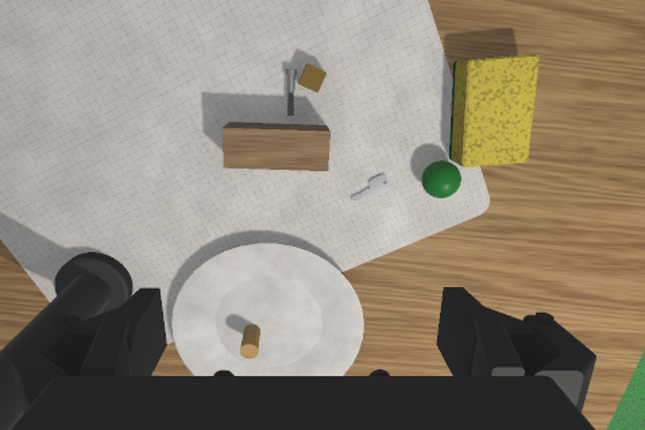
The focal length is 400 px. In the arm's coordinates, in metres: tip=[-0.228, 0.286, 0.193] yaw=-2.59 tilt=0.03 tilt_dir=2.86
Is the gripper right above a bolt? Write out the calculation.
Bolt: pixel (290, 89)
Going straight down, the gripper lands at: (295, 153)
Error right in the image ~ -0.004 m
Error up in the image ~ 0.062 m
Image right, in the arm's axes = (cos(yaw), sin(yaw)) = (cos(-2.59), sin(-2.59)) = (-0.852, -0.524)
Image up, in the arm's axes = (-sin(yaw), cos(yaw)) = (0.524, -0.852)
Move = error right * image right + error up * image up = -0.004 * (-0.852, -0.524) + 0.062 * (0.524, -0.852) = (0.036, -0.051) m
New position = tip + move = (-0.228, 0.286) + (0.036, -0.051) = (-0.192, 0.235) m
Distance to move = sqrt(0.036**2 + (-0.051)**2) = 0.062 m
Lined up (within 0.02 m)? 0.062 >= 0.02, so no
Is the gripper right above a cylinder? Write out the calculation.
Cylinder: pixel (250, 341)
Going straight down, the gripper lands at: (295, 153)
Error right in the image ~ -0.058 m
Error up in the image ~ -0.239 m
Image right, in the arm's axes = (cos(yaw), sin(yaw)) = (cos(-2.59), sin(-2.59)) = (-0.852, -0.524)
Image up, in the arm's axes = (-sin(yaw), cos(yaw)) = (0.524, -0.852)
Move = error right * image right + error up * image up = -0.058 * (-0.852, -0.524) + (-0.239) * (0.524, -0.852) = (-0.076, 0.234) m
New position = tip + move = (-0.228, 0.286) + (-0.076, 0.234) = (-0.304, 0.520) m
Distance to move = sqrt((-0.076)**2 + 0.234**2) = 0.246 m
Lined up (within 0.02 m)? 0.246 >= 0.02, so no
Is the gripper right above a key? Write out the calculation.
Key: pixel (374, 188)
Going straight down, the gripper lands at: (295, 153)
Error right in the image ~ 0.094 m
Error up in the image ~ -0.051 m
Image right, in the arm's axes = (cos(yaw), sin(yaw)) = (cos(-2.59), sin(-2.59)) = (-0.852, -0.524)
Image up, in the arm's axes = (-sin(yaw), cos(yaw)) = (0.524, -0.852)
Move = error right * image right + error up * image up = 0.094 * (-0.852, -0.524) + (-0.051) * (0.524, -0.852) = (-0.107, -0.006) m
New position = tip + move = (-0.228, 0.286) + (-0.107, -0.006) = (-0.335, 0.280) m
Distance to move = sqrt((-0.107)**2 + (-0.006)**2) = 0.107 m
Lined up (within 0.02 m)? 0.107 >= 0.02, so no
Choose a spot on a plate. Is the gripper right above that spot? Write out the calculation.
Plate: pixel (275, 301)
Going straight down, the gripper lands at: (295, 153)
Error right in the image ~ -0.027 m
Error up in the image ~ -0.204 m
Image right, in the arm's axes = (cos(yaw), sin(yaw)) = (cos(-2.59), sin(-2.59)) = (-0.852, -0.524)
Image up, in the arm's axes = (-sin(yaw), cos(yaw)) = (0.524, -0.852)
Move = error right * image right + error up * image up = -0.027 * (-0.852, -0.524) + (-0.204) * (0.524, -0.852) = (-0.084, 0.188) m
New position = tip + move = (-0.228, 0.286) + (-0.084, 0.188) = (-0.312, 0.474) m
Distance to move = sqrt((-0.084)**2 + 0.188**2) = 0.206 m
Lined up (within 0.02 m)? 0.206 >= 0.02, so no
